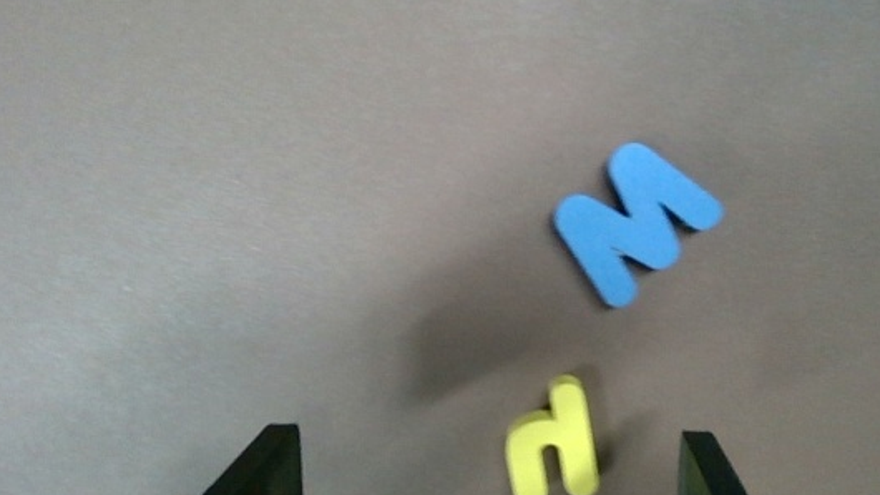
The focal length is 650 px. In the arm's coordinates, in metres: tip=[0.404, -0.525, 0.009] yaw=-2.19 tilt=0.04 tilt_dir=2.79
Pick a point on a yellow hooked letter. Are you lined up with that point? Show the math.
Yellow hooked letter: at (555, 441)
Going straight down, the gripper lands at: (494, 431)
Gap right in the picture ≈ 0.017 m
Gap up in the picture ≈ 0.001 m
Picture right, in the arm's axes = (cos(yaw), sin(yaw)) = (cos(-2.19), sin(-2.19)) = (-0.580, -0.814)
Picture up, in the arm's axes = (-sin(yaw), cos(yaw)) = (0.814, -0.580)
Move = gap right · picture right + gap up · picture up = 0.017 · (-0.580, -0.814) + 0.001 · (0.814, -0.580) = (-0.009, -0.014) m
New position = tip + move = (0.404, -0.525) + (-0.009, -0.014) = (0.395, -0.539) m
Distance to move = √((-0.009)² + (-0.014)²) = 0.017 m
Lined up (within 0.02 m)? 0.017 < 0.02, so yes
